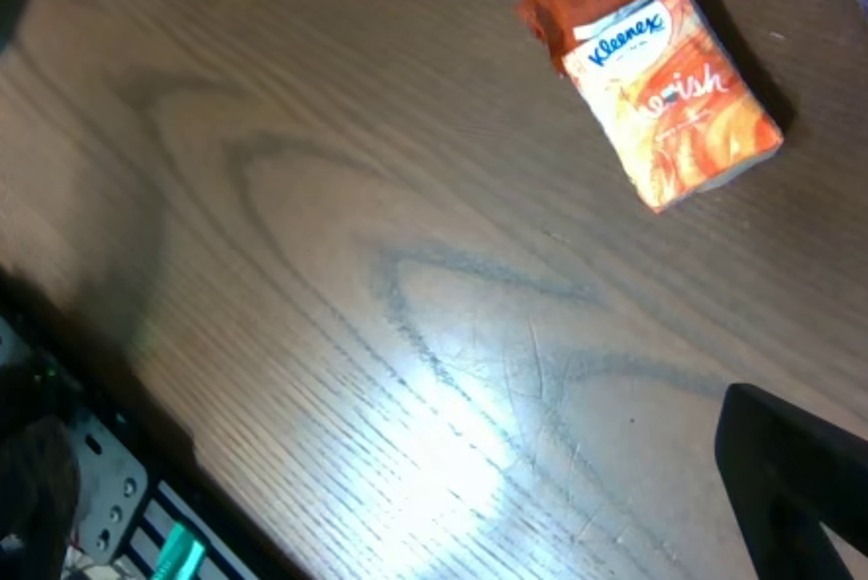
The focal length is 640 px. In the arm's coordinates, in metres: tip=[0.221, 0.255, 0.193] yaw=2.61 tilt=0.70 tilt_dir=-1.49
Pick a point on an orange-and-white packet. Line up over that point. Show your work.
Orange-and-white packet: pixel (690, 128)
Going straight down, the gripper lands at: (583, 359)
Error right in the image ≈ 0.046 m
Error up in the image ≈ 0.089 m
Image right, in the arm's axes = (cos(yaw), sin(yaw)) = (cos(2.61), sin(2.61)) = (-0.862, 0.507)
Image up, in the arm's axes = (-sin(yaw), cos(yaw)) = (-0.507, -0.862)
Move = error right × image right + error up × image up = 0.046 × (-0.862, 0.507) + 0.089 × (-0.507, -0.862) = (-0.085, -0.053) m
New position = tip + move = (0.221, 0.255) + (-0.085, -0.053) = (0.136, 0.202) m
Length of the move = √((-0.085)² + (-0.053)²) = 0.100 m
Lined up to begin with (within 0.02 m)? 0.100 ≥ 0.02, so no
